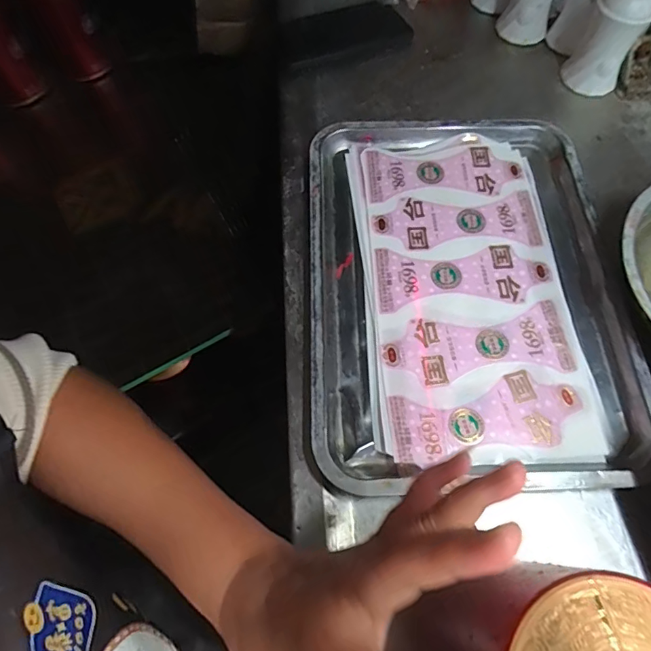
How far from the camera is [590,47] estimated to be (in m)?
0.47

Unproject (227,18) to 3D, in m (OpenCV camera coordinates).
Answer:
(-0.157, -0.499, 0.744)

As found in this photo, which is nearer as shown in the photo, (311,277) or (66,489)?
(66,489)

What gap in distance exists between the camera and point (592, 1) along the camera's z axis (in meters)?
0.47

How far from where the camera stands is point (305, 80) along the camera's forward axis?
51.2 cm

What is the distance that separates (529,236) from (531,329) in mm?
94

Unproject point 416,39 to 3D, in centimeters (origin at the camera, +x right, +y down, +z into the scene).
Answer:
(10.9, -34.2, 54.1)

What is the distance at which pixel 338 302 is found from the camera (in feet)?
1.31

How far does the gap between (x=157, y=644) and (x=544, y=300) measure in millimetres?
363

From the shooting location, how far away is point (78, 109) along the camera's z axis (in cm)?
84.0

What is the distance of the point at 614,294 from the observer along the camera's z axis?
0.38 metres

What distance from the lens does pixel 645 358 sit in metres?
0.36

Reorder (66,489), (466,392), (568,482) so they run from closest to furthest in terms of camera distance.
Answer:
(66,489)
(568,482)
(466,392)

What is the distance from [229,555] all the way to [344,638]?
3.57 inches

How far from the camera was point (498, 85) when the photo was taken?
1.695 ft

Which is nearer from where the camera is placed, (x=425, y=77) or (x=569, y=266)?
(x=569, y=266)

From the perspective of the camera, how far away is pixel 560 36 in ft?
1.70

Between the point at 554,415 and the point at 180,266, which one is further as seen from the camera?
the point at 180,266

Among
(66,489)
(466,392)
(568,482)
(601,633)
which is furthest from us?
(466,392)

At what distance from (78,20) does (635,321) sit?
0.77 metres

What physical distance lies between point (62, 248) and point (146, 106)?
348mm

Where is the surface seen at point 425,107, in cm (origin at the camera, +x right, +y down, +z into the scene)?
(11.3, -24.4, 50.8)

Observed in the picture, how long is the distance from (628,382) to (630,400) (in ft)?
0.04
